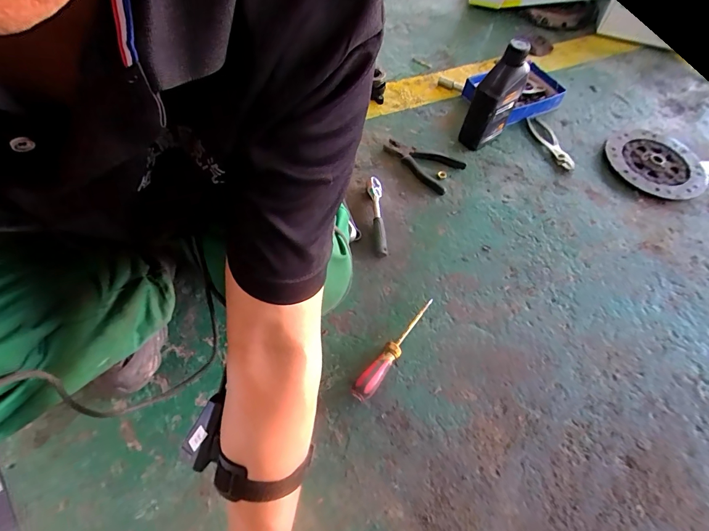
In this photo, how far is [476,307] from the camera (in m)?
0.664

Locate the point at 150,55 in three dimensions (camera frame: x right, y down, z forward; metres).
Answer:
(-0.090, -0.093, 0.159)

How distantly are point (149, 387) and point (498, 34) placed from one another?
4.254 feet

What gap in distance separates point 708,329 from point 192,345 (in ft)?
3.089

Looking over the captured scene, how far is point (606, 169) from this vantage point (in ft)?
2.722

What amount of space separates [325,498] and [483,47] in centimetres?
121.2

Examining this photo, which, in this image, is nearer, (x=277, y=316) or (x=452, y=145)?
(x=277, y=316)

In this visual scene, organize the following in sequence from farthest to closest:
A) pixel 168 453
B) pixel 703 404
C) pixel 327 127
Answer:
pixel 703 404, pixel 168 453, pixel 327 127

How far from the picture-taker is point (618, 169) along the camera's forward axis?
2.777 ft

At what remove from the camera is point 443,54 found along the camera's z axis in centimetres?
104.7

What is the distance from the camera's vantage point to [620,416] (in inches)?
23.04

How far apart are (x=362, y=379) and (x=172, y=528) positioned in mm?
320

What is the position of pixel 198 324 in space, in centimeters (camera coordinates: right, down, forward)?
(-27.0, 10.2, 62.5)

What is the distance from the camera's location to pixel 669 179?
0.824 meters

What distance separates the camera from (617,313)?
0.679 meters

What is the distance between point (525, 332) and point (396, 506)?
36.3cm

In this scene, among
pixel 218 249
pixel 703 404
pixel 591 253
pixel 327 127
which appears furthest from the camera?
pixel 591 253

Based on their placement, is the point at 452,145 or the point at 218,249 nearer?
the point at 218,249

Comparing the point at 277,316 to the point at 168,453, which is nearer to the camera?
the point at 277,316

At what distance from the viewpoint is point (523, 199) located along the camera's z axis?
78.6cm

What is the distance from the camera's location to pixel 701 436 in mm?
579

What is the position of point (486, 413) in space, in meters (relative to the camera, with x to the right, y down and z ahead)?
(0.209, 0.236, 0.572)

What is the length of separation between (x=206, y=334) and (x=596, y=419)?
65.7 centimetres
